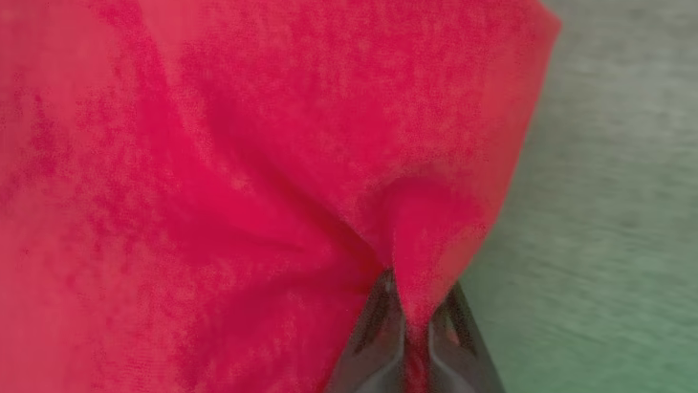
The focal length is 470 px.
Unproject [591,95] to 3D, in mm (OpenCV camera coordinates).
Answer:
(46, -19, 84)

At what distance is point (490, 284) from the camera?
9.3 centimetres

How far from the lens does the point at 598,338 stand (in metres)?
0.085

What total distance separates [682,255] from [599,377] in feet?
0.092

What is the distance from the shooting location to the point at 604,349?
84 mm

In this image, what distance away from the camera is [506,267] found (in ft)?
0.300

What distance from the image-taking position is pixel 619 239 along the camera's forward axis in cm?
8.2

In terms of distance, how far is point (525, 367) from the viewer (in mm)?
91

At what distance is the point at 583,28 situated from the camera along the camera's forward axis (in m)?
0.084

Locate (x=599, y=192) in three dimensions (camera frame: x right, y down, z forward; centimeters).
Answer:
(4.7, -0.1, 8.3)

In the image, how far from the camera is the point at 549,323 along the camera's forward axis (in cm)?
8.8

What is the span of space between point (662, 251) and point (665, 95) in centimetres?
2.9

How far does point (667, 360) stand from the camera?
3.13 inches

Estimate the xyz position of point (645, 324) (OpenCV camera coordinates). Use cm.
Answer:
(5.5, 2.4, 8.1)
